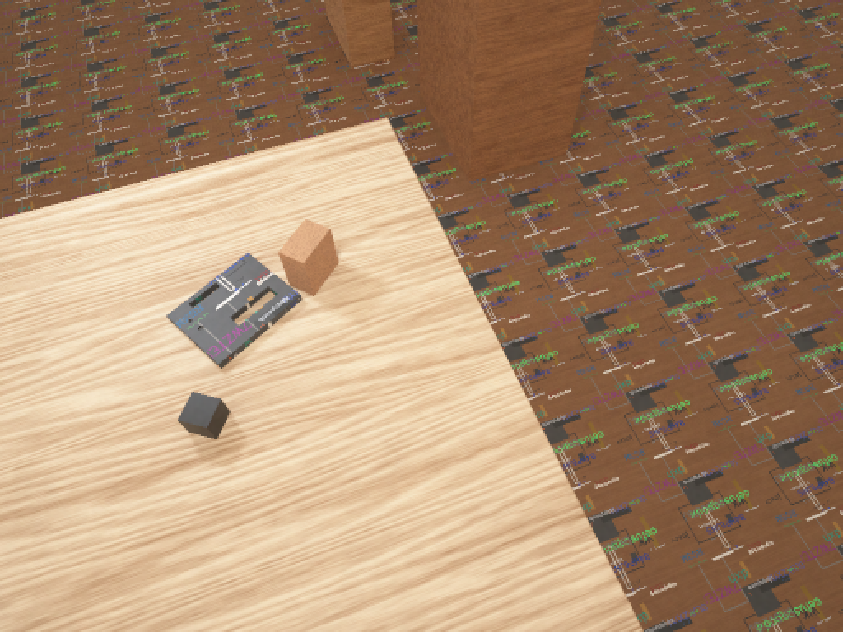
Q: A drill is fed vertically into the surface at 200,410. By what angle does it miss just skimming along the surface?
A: 90 deg
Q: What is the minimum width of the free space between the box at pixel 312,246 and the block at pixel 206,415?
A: 19.2 cm
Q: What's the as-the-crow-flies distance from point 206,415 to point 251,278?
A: 21.7 cm
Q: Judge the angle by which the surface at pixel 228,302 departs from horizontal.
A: 0 deg
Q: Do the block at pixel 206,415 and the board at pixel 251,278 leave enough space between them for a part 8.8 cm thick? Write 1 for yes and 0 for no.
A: 0
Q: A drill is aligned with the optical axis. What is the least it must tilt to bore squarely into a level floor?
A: 33 deg
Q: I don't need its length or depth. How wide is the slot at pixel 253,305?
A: 1.9 cm
